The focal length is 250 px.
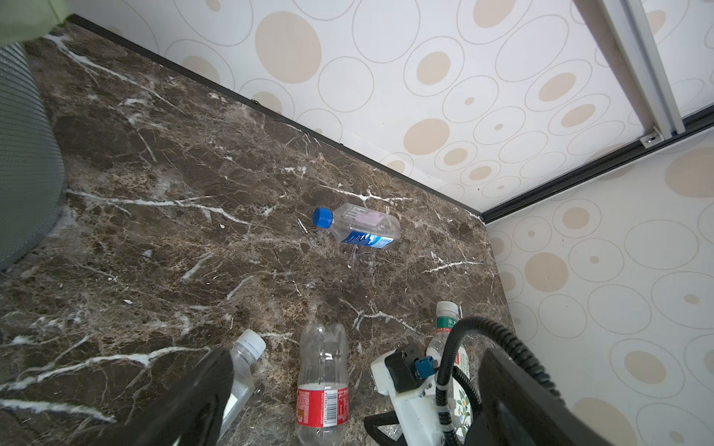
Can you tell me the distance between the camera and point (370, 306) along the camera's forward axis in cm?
43.0

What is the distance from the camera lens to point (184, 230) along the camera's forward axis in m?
0.310

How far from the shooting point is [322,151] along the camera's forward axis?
50.1 cm

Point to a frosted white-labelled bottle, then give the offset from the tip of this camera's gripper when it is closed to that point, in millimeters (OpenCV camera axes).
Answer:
[243,358], offset (-116, 83, 169)

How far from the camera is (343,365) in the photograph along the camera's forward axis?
318 millimetres

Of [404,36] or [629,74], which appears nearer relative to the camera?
[404,36]

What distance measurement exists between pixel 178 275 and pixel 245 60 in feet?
1.106

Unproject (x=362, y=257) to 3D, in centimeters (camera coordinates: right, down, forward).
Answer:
(1.5, 5.9, 45.9)

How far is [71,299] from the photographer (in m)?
0.235

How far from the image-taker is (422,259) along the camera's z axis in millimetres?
559

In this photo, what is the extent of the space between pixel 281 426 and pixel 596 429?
72.3cm

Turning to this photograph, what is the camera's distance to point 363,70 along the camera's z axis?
444 mm

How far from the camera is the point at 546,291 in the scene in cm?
69.9

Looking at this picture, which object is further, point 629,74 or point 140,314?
point 629,74

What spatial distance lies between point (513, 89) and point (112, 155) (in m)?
0.647

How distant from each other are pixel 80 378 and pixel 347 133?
51.7 centimetres

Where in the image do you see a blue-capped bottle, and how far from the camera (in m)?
(360, 228), 0.410 m

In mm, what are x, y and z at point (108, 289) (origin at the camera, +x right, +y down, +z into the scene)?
(-248, 62, 252)

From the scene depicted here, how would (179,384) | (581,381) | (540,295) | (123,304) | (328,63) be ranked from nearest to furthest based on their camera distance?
(179,384) → (123,304) → (328,63) → (581,381) → (540,295)
